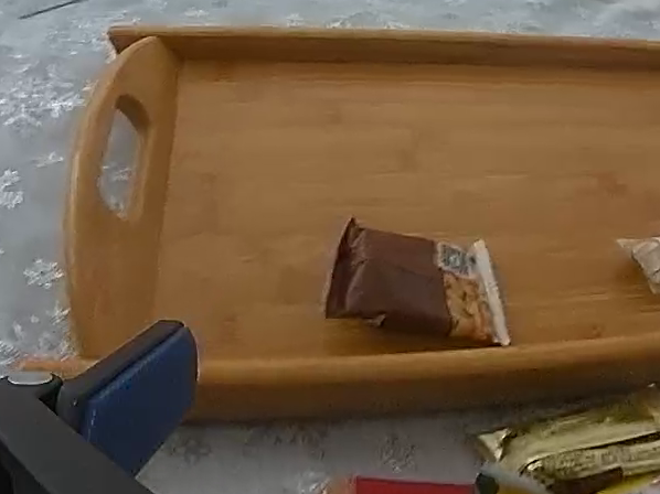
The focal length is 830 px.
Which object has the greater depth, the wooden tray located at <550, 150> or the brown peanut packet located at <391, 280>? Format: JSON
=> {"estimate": "wooden tray"}
